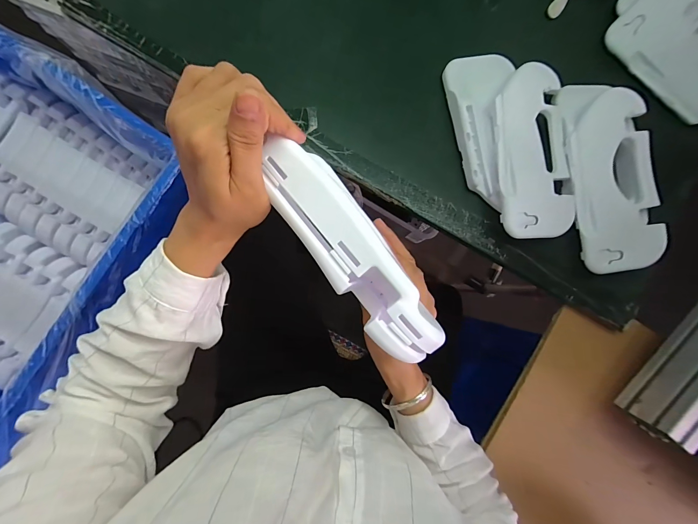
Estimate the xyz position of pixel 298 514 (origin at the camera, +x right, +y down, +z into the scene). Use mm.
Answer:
(-32, 161, 198)

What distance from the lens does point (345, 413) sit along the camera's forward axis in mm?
354

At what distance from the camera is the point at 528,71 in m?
0.490

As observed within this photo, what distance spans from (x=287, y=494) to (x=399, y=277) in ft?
0.528

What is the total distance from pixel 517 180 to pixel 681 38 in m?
0.371

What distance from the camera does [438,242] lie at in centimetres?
137.2

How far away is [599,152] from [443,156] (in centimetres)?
23.5

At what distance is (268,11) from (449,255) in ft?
3.579

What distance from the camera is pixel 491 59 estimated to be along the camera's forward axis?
1.629ft

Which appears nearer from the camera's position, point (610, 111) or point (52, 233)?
point (610, 111)

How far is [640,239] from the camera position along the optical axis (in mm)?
485

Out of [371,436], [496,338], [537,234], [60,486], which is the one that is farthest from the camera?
[496,338]

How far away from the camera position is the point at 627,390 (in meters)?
0.502

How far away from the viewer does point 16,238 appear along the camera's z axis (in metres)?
0.652

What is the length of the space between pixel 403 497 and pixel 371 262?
0.182 m

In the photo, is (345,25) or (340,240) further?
(345,25)

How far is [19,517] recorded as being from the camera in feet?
0.575

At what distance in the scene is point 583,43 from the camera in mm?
544

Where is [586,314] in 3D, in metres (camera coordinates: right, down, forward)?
(0.403, 0.090, 0.529)

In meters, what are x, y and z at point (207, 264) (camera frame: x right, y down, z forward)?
(-0.111, 0.002, 0.244)

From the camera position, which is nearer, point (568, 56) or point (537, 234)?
point (537, 234)

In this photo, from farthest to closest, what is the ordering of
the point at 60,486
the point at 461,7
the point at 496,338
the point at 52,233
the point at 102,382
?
the point at 496,338
the point at 52,233
the point at 461,7
the point at 102,382
the point at 60,486

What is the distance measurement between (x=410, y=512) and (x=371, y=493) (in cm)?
3.0
